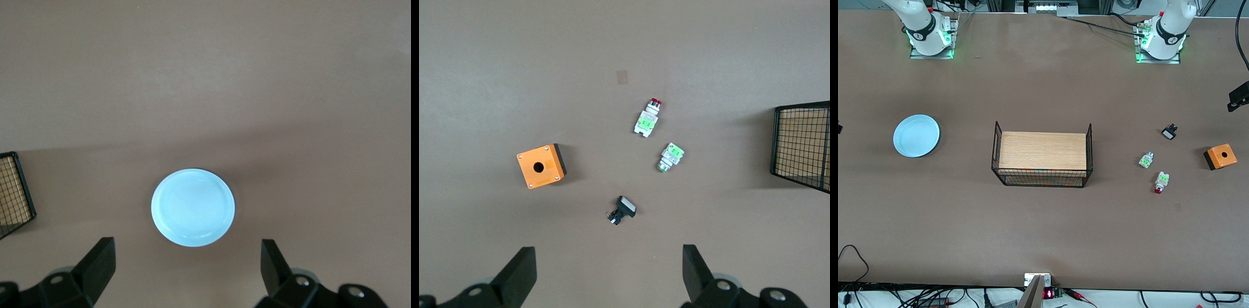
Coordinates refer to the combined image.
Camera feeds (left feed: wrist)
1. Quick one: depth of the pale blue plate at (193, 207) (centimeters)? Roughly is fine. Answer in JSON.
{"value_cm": 57}
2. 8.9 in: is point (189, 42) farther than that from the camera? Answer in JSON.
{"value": true}
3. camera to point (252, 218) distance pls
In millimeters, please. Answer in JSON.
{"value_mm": 575}
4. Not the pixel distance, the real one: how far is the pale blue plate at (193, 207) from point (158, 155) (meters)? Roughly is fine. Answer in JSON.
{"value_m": 0.14}
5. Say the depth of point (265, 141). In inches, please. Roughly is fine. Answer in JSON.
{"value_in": 21}
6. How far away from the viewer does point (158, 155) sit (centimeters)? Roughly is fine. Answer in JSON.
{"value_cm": 54}
